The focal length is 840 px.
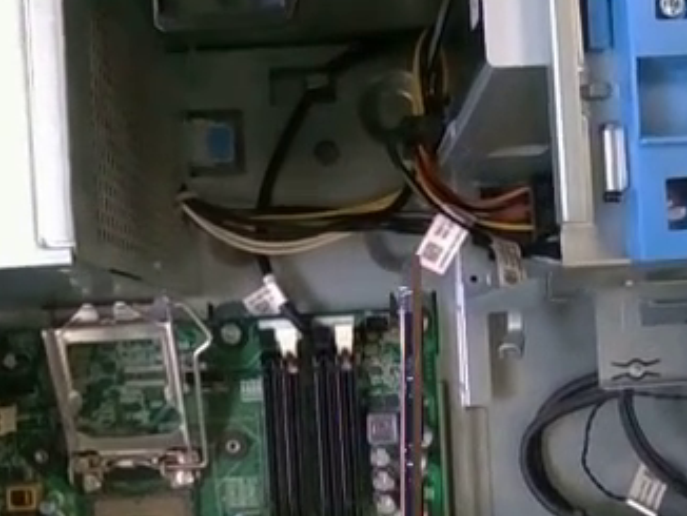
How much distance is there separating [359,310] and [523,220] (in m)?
0.072

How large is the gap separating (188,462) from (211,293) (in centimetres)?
6.7

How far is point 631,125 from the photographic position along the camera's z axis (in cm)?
17.5

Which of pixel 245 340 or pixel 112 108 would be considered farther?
pixel 245 340

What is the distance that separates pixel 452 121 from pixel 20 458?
208 millimetres

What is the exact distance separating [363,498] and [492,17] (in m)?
0.191

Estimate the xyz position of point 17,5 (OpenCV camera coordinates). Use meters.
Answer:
(-0.071, -0.054, 0.188)

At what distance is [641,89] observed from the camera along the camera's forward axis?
0.591 ft

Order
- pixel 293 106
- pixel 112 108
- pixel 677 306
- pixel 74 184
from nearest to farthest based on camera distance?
pixel 74 184 < pixel 112 108 < pixel 677 306 < pixel 293 106

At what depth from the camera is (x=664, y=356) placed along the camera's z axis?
279 millimetres

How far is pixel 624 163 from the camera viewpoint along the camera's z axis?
0.584 feet

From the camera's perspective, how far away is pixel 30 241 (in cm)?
18.3

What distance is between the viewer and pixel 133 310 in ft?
0.974

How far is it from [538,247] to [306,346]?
0.093 m

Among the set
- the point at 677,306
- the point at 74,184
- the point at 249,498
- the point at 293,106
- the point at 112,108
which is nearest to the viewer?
the point at 74,184

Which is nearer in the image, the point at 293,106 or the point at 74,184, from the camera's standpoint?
the point at 74,184

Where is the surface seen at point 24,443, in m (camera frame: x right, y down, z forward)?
(-0.124, 0.072, 0.319)

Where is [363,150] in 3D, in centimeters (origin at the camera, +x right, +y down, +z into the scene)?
(0.8, -4.2, 34.0)

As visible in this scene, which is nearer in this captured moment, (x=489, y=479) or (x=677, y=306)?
(x=677, y=306)

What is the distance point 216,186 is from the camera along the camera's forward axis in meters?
0.337

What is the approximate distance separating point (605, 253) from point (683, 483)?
15.6cm

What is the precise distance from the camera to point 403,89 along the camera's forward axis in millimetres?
342

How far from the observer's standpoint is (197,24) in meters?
0.190
